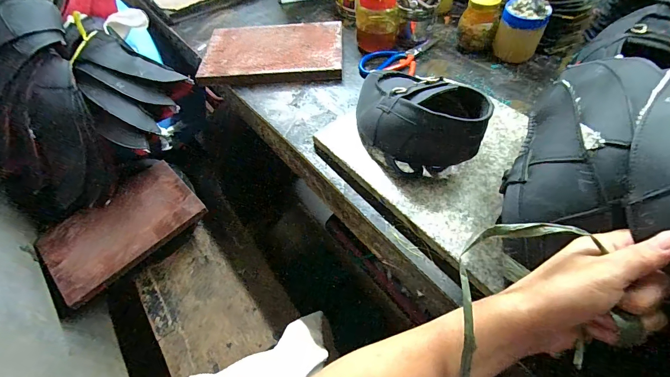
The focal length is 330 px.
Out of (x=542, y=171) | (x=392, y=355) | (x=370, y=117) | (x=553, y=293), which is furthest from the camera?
(x=370, y=117)

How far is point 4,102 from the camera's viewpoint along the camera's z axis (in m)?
0.57

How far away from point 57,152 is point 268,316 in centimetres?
51.7

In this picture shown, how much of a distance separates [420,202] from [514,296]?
19.1cm

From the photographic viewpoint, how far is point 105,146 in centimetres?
68.3

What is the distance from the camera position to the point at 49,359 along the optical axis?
51.8 centimetres

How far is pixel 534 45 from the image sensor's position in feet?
2.00

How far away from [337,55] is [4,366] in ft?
2.29

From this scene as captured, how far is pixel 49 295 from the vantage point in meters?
0.60

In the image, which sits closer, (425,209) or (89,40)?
(425,209)

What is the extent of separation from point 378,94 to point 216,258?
1.574ft

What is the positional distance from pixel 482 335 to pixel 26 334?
2.140 ft

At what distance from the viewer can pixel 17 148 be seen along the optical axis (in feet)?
2.08

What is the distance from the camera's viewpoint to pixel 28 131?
56.8cm

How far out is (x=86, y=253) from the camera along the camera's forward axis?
64.1cm

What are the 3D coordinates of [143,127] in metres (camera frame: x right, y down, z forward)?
(-0.351, -0.111, 0.610)

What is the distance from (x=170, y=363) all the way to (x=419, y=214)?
516mm

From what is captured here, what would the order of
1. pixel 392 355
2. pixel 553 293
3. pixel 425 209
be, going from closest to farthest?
pixel 553 293 < pixel 392 355 < pixel 425 209

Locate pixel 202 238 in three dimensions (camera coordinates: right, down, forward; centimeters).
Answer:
(-30.0, 11.3, 75.2)

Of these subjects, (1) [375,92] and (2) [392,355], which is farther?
(1) [375,92]

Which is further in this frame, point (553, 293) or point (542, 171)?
point (542, 171)

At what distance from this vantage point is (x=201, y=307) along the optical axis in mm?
654

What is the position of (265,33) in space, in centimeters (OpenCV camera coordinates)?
(-14.7, -32.7, 70.5)
